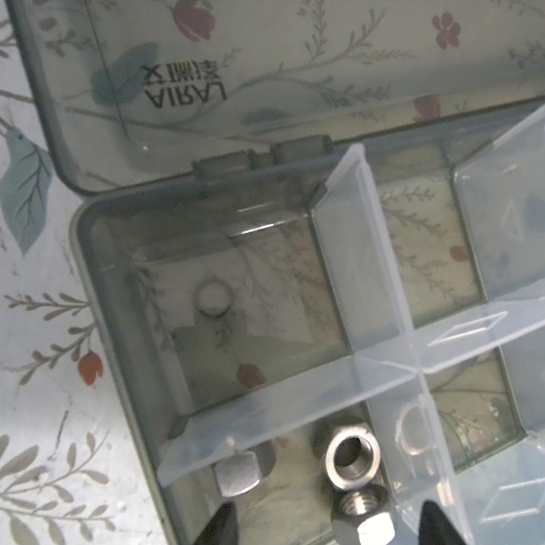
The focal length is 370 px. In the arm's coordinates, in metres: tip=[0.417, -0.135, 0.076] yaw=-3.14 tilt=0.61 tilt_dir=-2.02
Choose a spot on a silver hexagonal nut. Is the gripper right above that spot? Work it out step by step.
Silver hexagonal nut: pixel (361, 517)
Spot straight below the gripper: (286, 457)
Offset right in the image ≈ 0.024 m
Offset up in the image ≈ -0.016 m
Image right, in the arm's axes = (cos(yaw), sin(yaw)) = (cos(-3.14), sin(-3.14)) = (-1.000, -0.002)
Image up, in the arm's axes = (-sin(yaw), cos(yaw)) = (0.002, -1.000)
Move = offset right × image right + offset up × image up = 0.024 × (-1.000, -0.002) + (-0.016) × (0.002, -1.000) = (-0.024, 0.016) m
Goal = tip + move = (0.417, -0.135) + (-0.024, 0.016) = (0.393, -0.119) m
Distance to move = √((-0.024)² + 0.016²) = 0.029 m
Lined up (within 0.02 m)? 0.029 ≥ 0.02, so no
